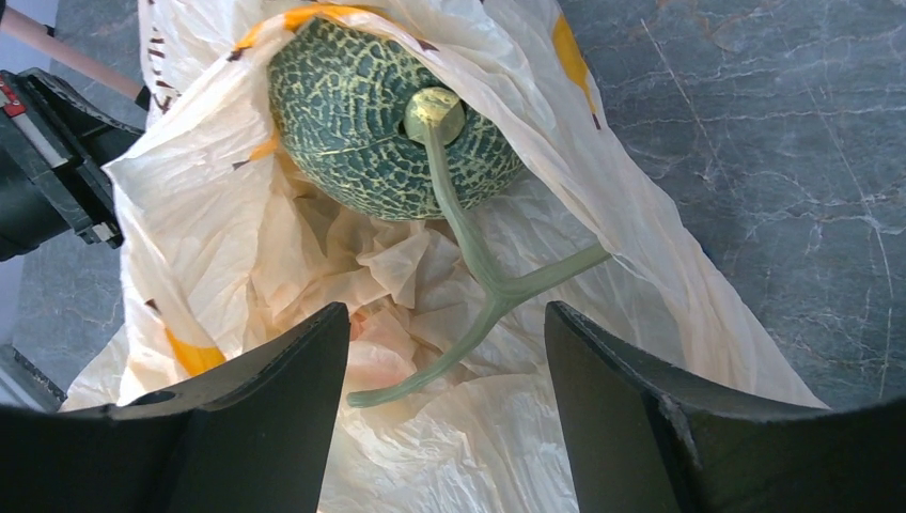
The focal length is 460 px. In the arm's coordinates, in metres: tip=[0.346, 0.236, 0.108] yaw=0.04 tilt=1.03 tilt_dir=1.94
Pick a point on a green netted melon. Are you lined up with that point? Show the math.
Green netted melon: at (347, 77)
Spot straight below the gripper: (536, 303)
Offset right in the picture ≈ -0.025 m
Offset up in the picture ≈ 0.075 m
Picture right, in the arm's axes = (cos(yaw), sin(yaw)) = (cos(0.04), sin(0.04)) = (0.999, 0.040)
Picture up, in the arm's axes = (-sin(yaw), cos(yaw)) = (-0.040, 0.999)
Move = offset right × picture right + offset up × picture up = -0.025 × (0.999, 0.040) + 0.075 × (-0.040, 0.999) = (-0.028, 0.074) m
Target = tip + move = (0.346, 0.236) + (-0.028, 0.074) = (0.318, 0.310) m
Length of the move = √((-0.028)² + 0.074²) = 0.079 m
Lined up (within 0.02 m)? 0.079 ≥ 0.02, so no
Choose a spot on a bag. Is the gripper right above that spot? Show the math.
Bag: at (247, 250)
Spot straight below the gripper: (536, 303)
Offset right in the picture ≈ -0.092 m
Offset up in the picture ≈ 0.023 m
Picture right, in the arm's axes = (cos(yaw), sin(yaw)) = (cos(0.04), sin(0.04)) = (0.999, 0.040)
Picture up, in the arm's axes = (-sin(yaw), cos(yaw)) = (-0.040, 0.999)
Move = offset right × picture right + offset up × picture up = -0.092 × (0.999, 0.040) + 0.023 × (-0.040, 0.999) = (-0.093, 0.019) m
Target = tip + move = (0.346, 0.236) + (-0.093, 0.019) = (0.253, 0.255) m
Length of the move = √((-0.093)² + 0.019²) = 0.095 m
Lined up (within 0.02 m)? 0.095 ≥ 0.02, so no
